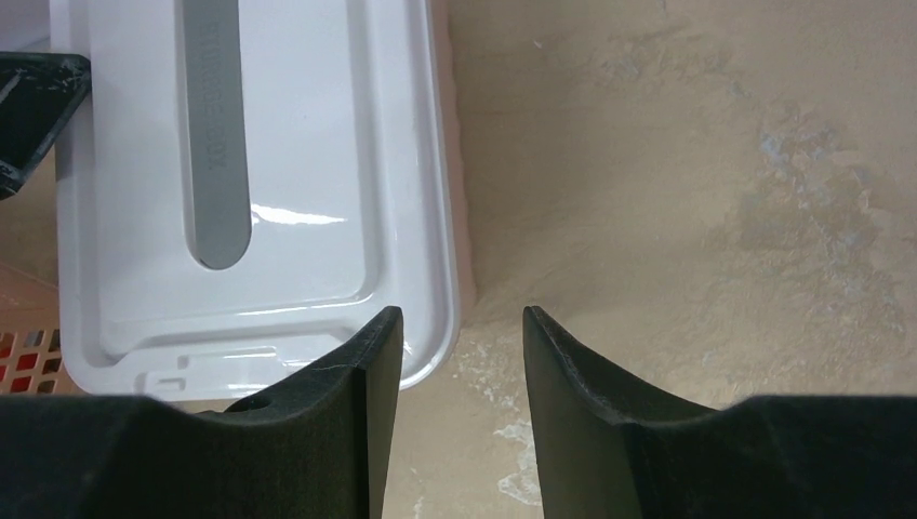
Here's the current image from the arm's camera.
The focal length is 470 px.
The white lid @ (183, 330) closer than 69 millimetres to the fingertips? Return a boolean.
false
